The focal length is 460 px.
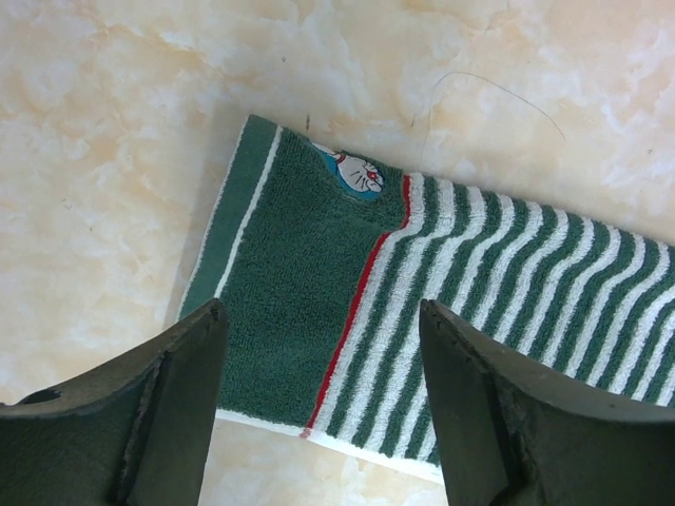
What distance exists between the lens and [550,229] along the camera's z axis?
253 mm

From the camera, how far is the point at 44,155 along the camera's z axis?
23.1 cm

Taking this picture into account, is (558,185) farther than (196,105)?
Yes

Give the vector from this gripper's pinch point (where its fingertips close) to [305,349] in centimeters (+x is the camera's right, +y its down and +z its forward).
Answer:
(-1.3, 3.4, 10.0)

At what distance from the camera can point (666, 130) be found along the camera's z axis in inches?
10.17

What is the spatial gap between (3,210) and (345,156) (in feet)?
0.600

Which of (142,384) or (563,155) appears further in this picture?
(563,155)

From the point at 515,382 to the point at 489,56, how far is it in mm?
211

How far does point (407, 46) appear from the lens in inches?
9.40

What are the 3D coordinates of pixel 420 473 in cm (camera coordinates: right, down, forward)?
(5.0, 13.5, 27.9)

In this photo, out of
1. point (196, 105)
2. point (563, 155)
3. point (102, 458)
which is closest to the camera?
point (102, 458)

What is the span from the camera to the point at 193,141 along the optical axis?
0.237 meters

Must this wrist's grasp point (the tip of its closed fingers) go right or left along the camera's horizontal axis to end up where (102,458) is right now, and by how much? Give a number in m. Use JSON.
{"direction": "left", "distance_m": 0.029}

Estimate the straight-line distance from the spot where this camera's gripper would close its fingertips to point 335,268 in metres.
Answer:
0.096

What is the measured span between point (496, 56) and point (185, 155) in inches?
6.82

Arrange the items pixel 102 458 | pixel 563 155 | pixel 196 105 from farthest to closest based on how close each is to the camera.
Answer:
pixel 563 155 > pixel 196 105 > pixel 102 458

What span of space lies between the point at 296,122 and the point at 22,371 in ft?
0.678

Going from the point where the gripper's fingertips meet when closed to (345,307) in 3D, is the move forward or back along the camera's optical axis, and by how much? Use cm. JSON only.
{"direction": "forward", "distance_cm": 10.0}

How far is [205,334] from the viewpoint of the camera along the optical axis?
11.9 cm

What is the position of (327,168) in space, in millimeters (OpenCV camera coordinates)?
(-5, -41, 223)

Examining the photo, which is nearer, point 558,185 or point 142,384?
point 142,384

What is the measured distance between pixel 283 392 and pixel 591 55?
24.9cm

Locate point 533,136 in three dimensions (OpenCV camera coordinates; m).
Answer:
(0.107, -0.064, 0.252)

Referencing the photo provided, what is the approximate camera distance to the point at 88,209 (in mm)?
238

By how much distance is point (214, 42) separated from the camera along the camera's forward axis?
23.0 cm

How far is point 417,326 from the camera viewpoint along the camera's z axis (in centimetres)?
25.9

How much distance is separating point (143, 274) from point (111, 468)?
194 millimetres
